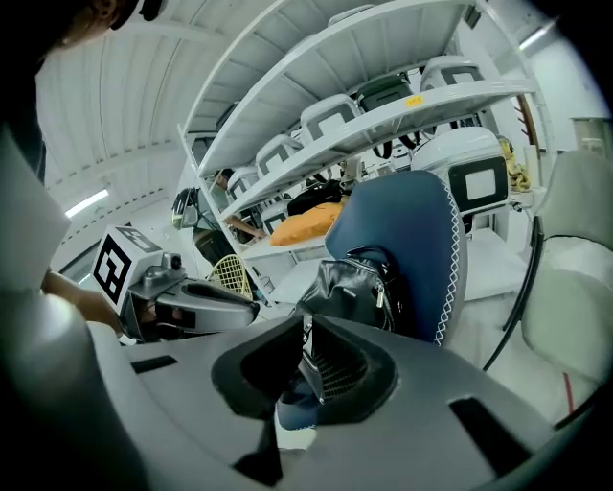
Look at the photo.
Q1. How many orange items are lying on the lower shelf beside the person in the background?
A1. There is one orange item on the lower shelf.

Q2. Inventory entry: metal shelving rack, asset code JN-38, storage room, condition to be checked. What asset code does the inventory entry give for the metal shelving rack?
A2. The asset code given for the metal shelving rack is JN-38.

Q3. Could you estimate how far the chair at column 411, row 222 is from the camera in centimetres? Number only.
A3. 20.7

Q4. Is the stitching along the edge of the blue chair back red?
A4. No, the stitching is white.

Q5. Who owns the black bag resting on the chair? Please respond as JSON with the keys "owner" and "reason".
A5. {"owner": null, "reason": "The photo does not show who owns the bag."}

